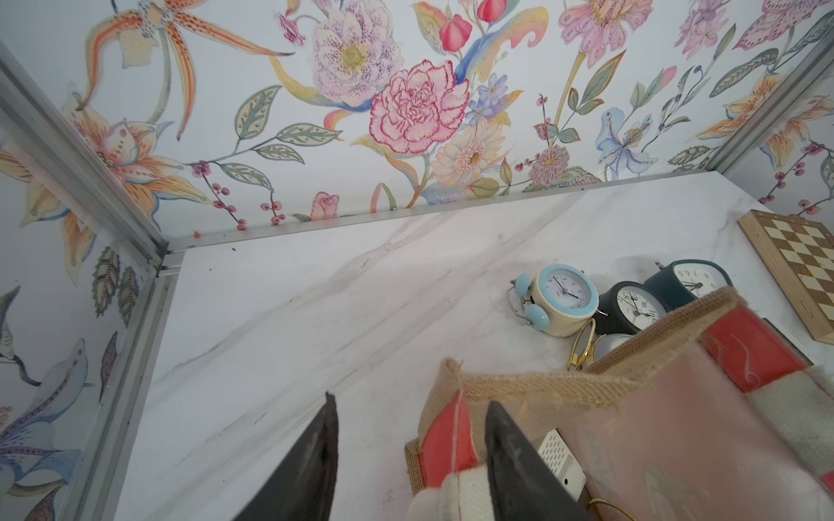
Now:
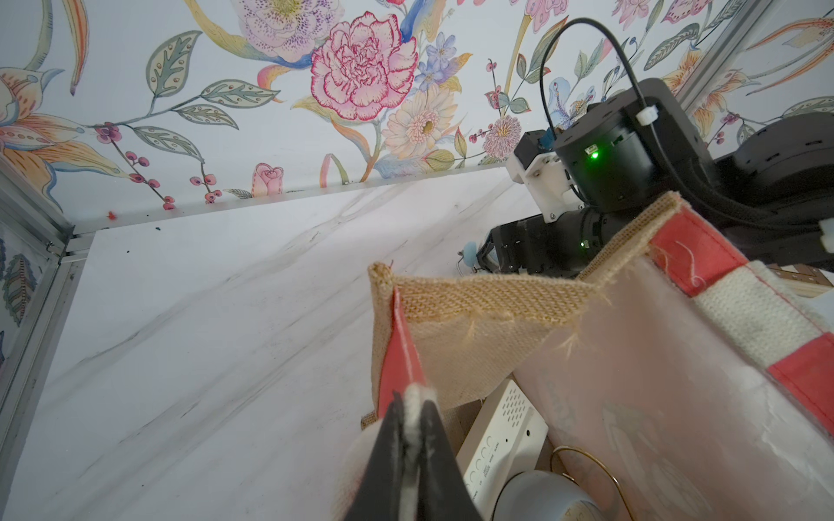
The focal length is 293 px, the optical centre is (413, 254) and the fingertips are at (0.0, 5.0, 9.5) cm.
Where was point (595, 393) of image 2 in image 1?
[638, 456]
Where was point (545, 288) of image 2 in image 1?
[592, 382]
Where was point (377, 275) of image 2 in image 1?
[448, 371]
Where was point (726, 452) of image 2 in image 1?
out of view
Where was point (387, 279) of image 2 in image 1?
[457, 376]
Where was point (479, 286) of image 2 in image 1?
[534, 379]
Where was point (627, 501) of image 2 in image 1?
out of view
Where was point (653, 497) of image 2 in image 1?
out of view
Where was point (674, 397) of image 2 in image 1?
[722, 481]
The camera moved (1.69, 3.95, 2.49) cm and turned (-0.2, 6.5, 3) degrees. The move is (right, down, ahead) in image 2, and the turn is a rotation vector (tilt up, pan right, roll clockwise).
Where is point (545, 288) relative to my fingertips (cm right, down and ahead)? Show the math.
In image 1: (592, 382)
Lens distortion: small
Without the rotation = (592, 382) rotated by (0.2, -6.5, -3) degrees = (555, 365)
Disparity in y = 365 - 288 = 77 px
Pixels from centre = 365 - 254 = 111 px
Depth = (focal length * move down - pixels from centre * move ahead) / disparity = (293 * 3.95 - 111 * 2.49) / 77 = (1157.35 - 276.39) / 77 = 880.96 / 77 = 11.4 cm
Right of the camera = (x - centre x) * depth / focal length = (545 - 413) * 11.4 / 293 = 5.1 cm
Down from the camera = (y - centre y) * depth / focal length = (288 - 254) * 11.4 / 293 = 1.3 cm
Offset = (right, down, depth) - fingertips = (5.1, 1.3, 11.4) - (0.0, 5.0, 9.5) = (5.1, -3.7, 1.9) cm
Between the fingers? no
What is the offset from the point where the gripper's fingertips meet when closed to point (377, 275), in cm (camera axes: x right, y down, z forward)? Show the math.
In image 1: (448, 371)
Lens distortion: small
Without the rotation = (448, 371) rotated by (0.2, -6.5, -3) degrees = (421, 368)
Disparity in y = 368 - 275 = 93 px
Pixels from centre = 368 - 254 = 114 px
Depth = (focal length * move down - pixels from centre * move ahead) / disparity = (293 * 3.95 - 114 * 2.49) / 93 = (1157.35 - 283.86) / 93 = 873.49 / 93 = 9.4 cm
Right of the camera = (x - centre x) * depth / focal length = (377 - 413) * 9.4 / 293 = -1.2 cm
Down from the camera = (y - centre y) * depth / focal length = (275 - 254) * 9.4 / 293 = 0.7 cm
Offset = (right, down, depth) - fingertips = (-1.2, 0.7, 9.4) - (0.0, 5.0, 9.5) = (-1.2, -4.3, -0.1) cm
Between the fingers? no
